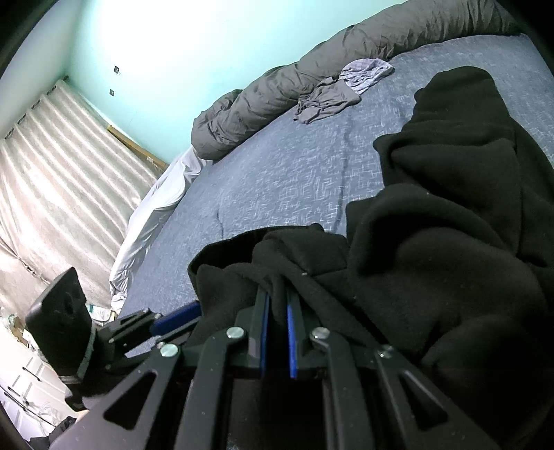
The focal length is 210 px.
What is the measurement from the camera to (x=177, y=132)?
1.421 metres

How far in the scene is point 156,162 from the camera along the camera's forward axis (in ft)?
5.593

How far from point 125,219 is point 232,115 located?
1.288 m

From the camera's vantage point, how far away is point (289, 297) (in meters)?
0.102

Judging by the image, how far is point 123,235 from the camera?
1390mm

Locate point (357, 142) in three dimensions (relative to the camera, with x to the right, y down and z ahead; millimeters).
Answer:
(133, -155, 304)

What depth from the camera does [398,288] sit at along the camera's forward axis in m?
0.088

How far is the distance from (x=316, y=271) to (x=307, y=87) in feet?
2.361

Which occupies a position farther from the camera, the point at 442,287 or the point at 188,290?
the point at 188,290

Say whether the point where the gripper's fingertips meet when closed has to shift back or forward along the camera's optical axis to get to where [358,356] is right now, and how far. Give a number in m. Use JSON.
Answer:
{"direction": "back", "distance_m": 0.064}

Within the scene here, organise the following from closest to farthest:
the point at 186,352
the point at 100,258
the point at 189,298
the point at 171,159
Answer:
1. the point at 186,352
2. the point at 189,298
3. the point at 100,258
4. the point at 171,159

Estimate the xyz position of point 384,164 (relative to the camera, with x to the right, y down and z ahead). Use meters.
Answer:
(0.097, -0.066, 0.166)

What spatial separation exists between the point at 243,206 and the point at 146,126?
1685 mm

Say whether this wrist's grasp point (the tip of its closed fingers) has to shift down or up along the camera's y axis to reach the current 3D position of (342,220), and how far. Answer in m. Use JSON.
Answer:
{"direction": "up", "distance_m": 0.056}

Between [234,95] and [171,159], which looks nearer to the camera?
[234,95]

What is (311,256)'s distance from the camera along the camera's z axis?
0.423 feet

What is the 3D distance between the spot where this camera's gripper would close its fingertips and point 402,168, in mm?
141

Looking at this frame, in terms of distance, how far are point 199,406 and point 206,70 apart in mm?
1447

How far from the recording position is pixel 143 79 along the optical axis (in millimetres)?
1010

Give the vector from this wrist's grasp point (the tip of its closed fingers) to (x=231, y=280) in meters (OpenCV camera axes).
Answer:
(-0.030, -0.008, 0.006)

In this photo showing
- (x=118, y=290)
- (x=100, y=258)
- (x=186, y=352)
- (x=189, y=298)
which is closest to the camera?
(x=186, y=352)

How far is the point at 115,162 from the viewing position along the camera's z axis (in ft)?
4.566

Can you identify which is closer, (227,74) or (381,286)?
(381,286)

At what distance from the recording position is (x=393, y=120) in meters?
0.273

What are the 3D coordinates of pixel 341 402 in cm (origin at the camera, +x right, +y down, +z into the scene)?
(1.8, 4.5, 4.3)

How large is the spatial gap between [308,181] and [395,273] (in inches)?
10.48

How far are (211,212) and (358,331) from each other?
1.883 ft
